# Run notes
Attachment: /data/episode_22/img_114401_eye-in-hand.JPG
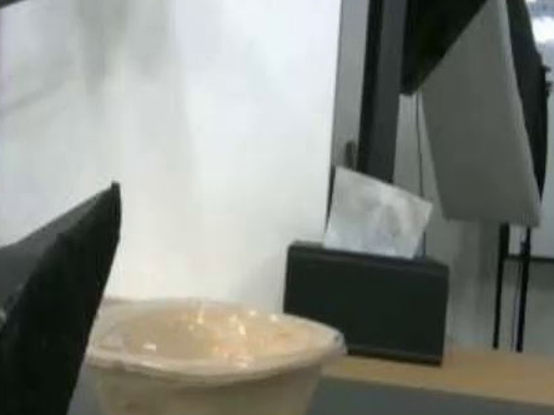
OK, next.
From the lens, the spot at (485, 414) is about 56 centimeters away.
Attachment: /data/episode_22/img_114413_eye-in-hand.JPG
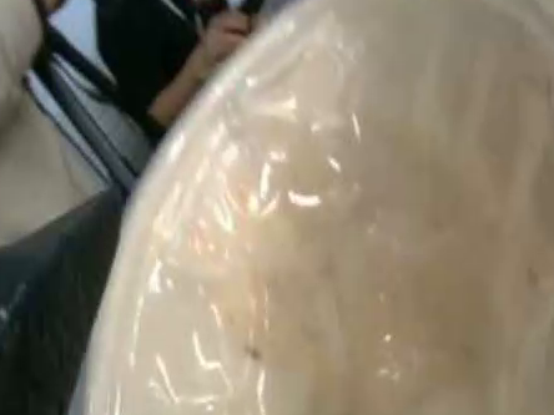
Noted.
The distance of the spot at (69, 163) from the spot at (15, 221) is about 13 centimeters.
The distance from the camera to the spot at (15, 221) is 95 centimeters.
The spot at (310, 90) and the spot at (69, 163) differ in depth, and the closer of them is the spot at (310, 90).
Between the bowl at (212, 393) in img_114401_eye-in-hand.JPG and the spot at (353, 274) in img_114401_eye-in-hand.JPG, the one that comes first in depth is the bowl at (212, 393) in img_114401_eye-in-hand.JPG.
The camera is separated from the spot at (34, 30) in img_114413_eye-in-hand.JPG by 97 centimeters.
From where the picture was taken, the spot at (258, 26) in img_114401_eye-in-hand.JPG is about 93 centimeters away.
